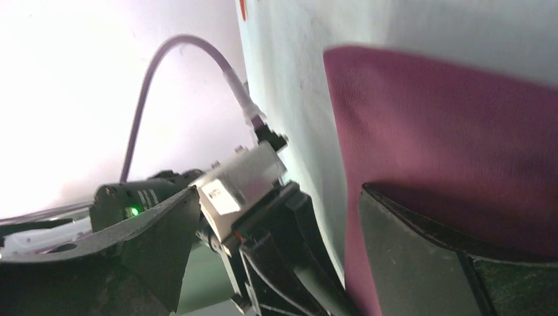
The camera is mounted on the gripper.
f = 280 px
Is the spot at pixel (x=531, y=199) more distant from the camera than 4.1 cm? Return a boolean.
true

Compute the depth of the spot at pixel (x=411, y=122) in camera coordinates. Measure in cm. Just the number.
10

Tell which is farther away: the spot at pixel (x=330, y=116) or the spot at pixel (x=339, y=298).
spot at pixel (x=339, y=298)

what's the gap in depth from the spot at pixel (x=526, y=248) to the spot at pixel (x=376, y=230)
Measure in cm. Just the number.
5

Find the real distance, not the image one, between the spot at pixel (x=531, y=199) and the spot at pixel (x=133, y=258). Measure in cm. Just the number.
10

